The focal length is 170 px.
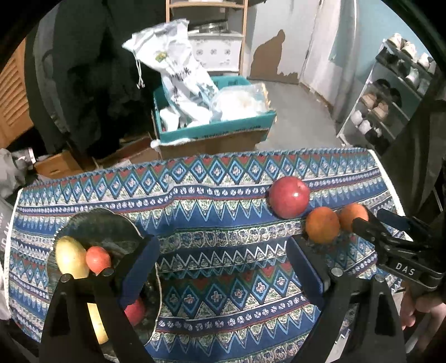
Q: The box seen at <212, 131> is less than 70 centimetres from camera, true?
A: Yep.
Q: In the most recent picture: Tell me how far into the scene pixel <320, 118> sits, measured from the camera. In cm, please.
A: Pixel <320, 118> has a depth from the camera of 115.1 centimetres.
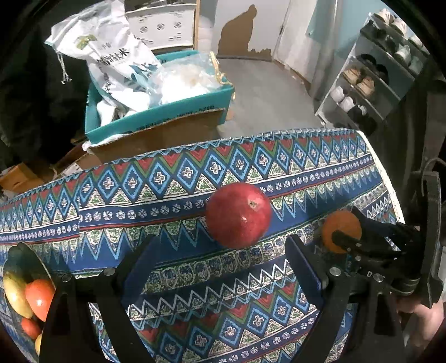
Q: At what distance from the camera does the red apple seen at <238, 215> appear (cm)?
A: The red apple seen at <238, 215> sits 15.2 centimetres from the camera.
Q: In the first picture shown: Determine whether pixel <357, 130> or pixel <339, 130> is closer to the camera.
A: Between pixel <357, 130> and pixel <339, 130>, the lens is nearest to pixel <357, 130>.
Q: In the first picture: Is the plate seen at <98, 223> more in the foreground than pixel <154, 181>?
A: Yep.
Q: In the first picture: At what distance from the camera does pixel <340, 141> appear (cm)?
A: The depth of pixel <340, 141> is 102.0 centimetres.
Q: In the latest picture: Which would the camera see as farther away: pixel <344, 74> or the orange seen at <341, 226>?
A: Out of pixel <344, 74> and the orange seen at <341, 226>, the one further from the camera is pixel <344, 74>.
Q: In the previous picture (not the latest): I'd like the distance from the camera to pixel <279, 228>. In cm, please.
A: The estimated depth of pixel <279, 228> from the camera is 27.9 centimetres.
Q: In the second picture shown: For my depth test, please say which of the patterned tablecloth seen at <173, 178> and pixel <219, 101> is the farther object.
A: In terms of distance to the camera, between the patterned tablecloth seen at <173, 178> and pixel <219, 101> the larger belongs to pixel <219, 101>.
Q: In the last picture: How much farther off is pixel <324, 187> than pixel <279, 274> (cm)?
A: Pixel <324, 187> is farther from the camera than pixel <279, 274> by 6.5 centimetres.
